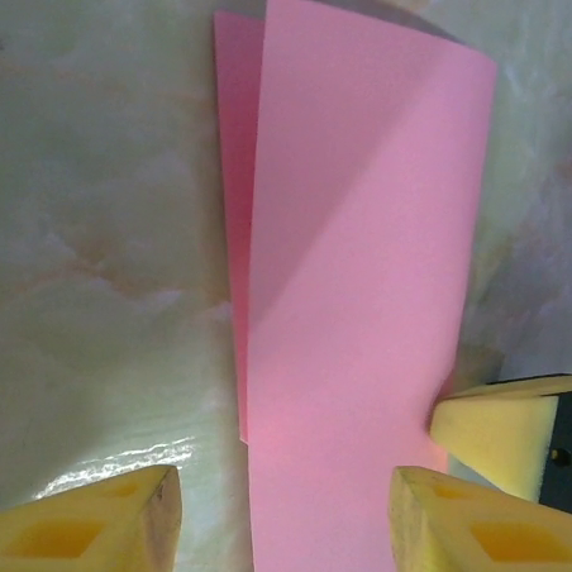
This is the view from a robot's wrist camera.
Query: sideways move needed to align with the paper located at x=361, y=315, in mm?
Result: 23 right
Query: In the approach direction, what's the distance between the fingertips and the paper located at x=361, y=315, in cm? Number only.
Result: 6
